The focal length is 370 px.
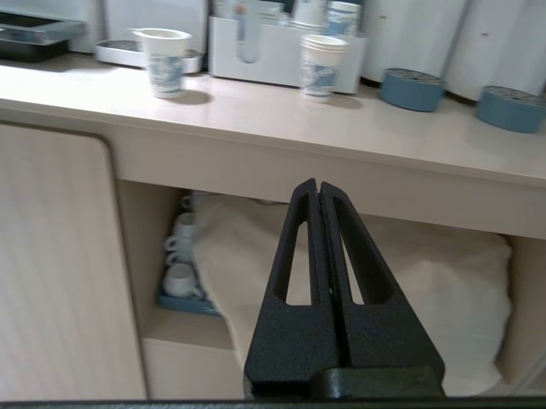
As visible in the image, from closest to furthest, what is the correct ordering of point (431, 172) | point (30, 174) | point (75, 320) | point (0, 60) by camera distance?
point (431, 172) → point (30, 174) → point (0, 60) → point (75, 320)

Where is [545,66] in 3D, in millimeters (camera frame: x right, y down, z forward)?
(525, -268, 699)

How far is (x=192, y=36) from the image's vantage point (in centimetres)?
73.4

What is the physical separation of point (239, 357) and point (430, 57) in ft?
2.38

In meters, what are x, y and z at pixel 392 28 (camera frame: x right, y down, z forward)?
(0.233, -0.343, 0.718)

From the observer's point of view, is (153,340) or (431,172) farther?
(153,340)

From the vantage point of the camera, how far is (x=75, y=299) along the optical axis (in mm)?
709

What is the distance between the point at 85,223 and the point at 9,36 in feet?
1.04

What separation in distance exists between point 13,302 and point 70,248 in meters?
0.22

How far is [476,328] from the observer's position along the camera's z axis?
0.77 metres

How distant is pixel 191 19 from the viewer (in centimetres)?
71.9

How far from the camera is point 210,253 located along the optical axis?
79.5 cm

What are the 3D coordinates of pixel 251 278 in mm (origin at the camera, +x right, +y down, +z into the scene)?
(-45, 154, 787)

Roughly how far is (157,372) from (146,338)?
117mm

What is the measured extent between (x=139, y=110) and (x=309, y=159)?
0.802ft

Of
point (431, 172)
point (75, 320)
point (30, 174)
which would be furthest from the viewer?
point (75, 320)

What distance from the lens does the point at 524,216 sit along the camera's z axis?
0.54 metres

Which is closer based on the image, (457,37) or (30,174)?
(30,174)

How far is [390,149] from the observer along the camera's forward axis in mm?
518

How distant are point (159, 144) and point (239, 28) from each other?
27.5cm

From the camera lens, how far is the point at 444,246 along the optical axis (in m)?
0.79

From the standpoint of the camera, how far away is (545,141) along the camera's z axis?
631mm
